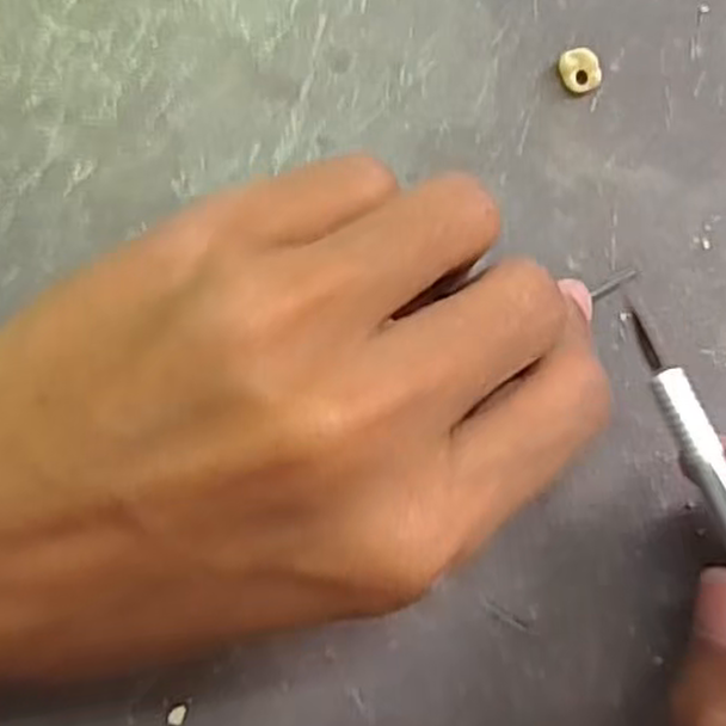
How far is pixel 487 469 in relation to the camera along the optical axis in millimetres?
147

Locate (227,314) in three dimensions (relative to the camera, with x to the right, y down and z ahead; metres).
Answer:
(-0.020, -0.008, 0.138)

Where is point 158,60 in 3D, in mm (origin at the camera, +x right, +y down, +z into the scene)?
(-46, -68, 195)

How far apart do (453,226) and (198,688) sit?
126 mm

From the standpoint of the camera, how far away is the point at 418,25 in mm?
196

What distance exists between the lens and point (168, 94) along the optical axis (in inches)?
7.74

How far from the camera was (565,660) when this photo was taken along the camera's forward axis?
0.225 metres

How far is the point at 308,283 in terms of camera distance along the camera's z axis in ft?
0.461

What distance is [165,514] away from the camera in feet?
0.466

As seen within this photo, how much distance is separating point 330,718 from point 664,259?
0.131 metres

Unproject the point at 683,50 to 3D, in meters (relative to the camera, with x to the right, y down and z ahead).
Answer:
(0.078, -0.076, 0.198)

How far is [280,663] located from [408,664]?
2.9 cm

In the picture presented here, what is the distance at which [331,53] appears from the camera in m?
0.196

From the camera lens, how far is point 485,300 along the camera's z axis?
15.4cm

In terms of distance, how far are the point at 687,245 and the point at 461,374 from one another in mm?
93

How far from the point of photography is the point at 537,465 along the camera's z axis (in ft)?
0.501

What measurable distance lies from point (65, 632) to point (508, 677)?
0.361 ft
